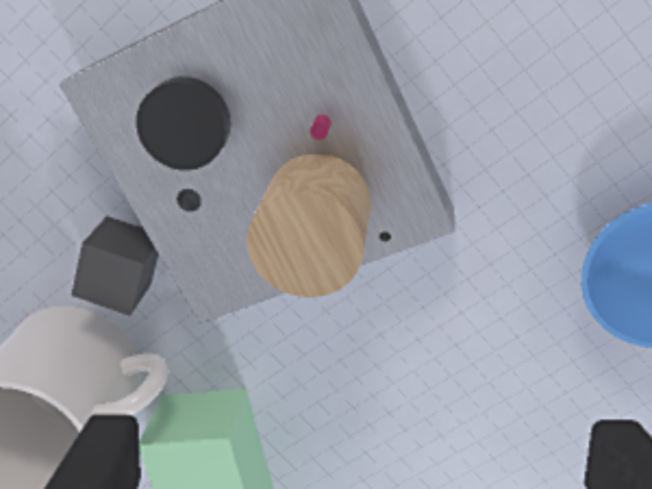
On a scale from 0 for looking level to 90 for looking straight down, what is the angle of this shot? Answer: 62 degrees.
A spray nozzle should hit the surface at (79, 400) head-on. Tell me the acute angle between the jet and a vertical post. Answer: 90 degrees.
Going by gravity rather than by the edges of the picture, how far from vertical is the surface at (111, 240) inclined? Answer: 1 degree.
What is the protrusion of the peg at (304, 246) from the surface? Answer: 0.05 metres.
